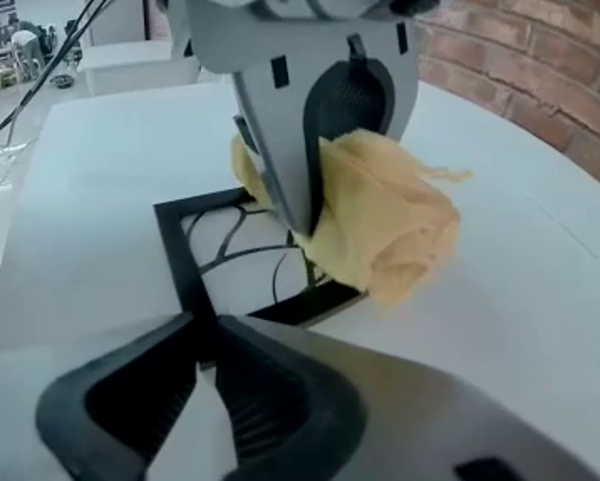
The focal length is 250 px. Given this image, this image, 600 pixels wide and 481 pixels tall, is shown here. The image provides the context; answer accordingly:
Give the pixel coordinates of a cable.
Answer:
[103,4]

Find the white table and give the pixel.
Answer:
(513, 255)

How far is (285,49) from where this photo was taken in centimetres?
8.7

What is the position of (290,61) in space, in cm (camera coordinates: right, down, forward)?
(0.1, -7.4, 9.2)

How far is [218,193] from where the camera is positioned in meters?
0.183

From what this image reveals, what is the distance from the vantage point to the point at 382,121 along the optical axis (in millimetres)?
135

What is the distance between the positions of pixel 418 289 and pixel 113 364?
0.580 feet

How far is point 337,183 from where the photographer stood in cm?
13.1

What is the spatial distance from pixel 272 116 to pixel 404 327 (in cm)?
13.8

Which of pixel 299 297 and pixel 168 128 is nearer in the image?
pixel 299 297

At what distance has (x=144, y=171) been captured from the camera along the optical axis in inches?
7.54

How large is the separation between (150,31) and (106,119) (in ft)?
7.356

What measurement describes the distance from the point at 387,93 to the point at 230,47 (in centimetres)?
8.9

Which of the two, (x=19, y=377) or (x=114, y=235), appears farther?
(x=114, y=235)

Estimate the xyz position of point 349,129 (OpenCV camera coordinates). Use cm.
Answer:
(3.2, -6.3, 14.4)

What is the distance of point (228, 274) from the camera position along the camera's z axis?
0.144 m

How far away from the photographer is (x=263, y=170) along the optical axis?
0.406 ft

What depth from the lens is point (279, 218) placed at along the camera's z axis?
0.186 m
